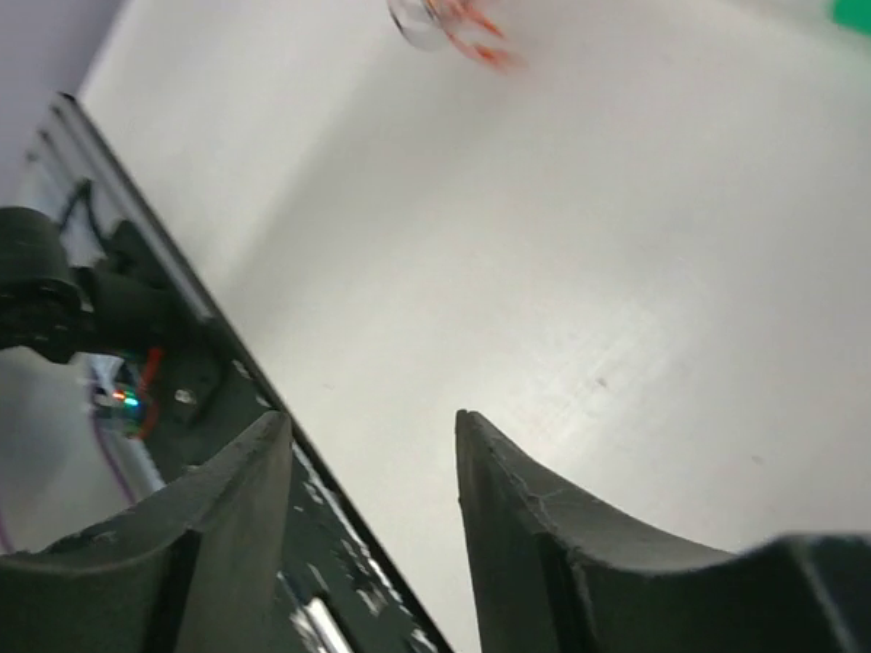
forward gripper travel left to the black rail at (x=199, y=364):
19.5 cm
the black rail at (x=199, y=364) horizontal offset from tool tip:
12.5 cm to the left
